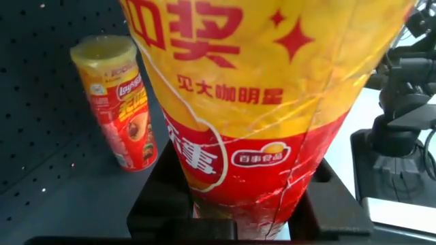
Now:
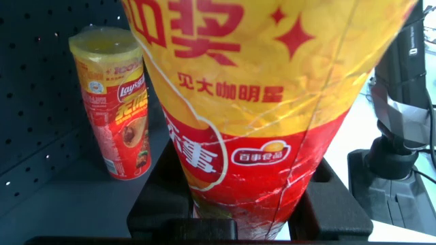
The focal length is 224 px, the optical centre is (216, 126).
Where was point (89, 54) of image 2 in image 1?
[88, 60]
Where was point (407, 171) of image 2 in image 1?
[411, 147]
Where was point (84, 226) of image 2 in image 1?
[101, 213]
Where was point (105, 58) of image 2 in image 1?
[102, 62]
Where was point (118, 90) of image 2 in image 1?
[117, 89]
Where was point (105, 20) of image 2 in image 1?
[102, 29]
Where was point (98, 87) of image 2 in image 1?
[99, 89]
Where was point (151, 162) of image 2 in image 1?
[157, 154]
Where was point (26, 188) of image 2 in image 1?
[51, 183]
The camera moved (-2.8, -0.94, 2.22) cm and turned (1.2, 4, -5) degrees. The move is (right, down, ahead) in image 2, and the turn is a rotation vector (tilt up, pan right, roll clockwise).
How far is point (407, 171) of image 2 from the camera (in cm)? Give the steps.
In image 1: (411, 147)
Lens distortion: small
Corrected for the turn = (411, 147) rotated by (-1.2, -4, 5) degrees = (383, 166)
Disparity in x = 383 - 407 = -24 px
Pixels from centre = 383 - 216 = 167 px
Depth = (focal length × move right - pixels from centre × move ahead) / disparity = (224 × (-2.8) - 167 × 2.22) / (-24) = (-627.2 - 370.74) / (-24) = -997.94 / (-24) = 41.6 cm
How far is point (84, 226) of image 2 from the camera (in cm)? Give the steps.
In image 1: (101, 213)
Lens distortion: small
Corrected for the turn = (101, 213) rotated by (-1.2, -4, 5) degrees = (72, 211)
Disparity in y = 211 - 226 = -15 px
Pixels from centre = 211 - 126 = 85 px
Depth = (focal length × move down - pixels from centre × move ahead) / disparity = (224 × (-0.94) - 85 × 2.22) / (-15) = (-210.56 - 188.7) / (-15) = -399.26 / (-15) = 26.6 cm
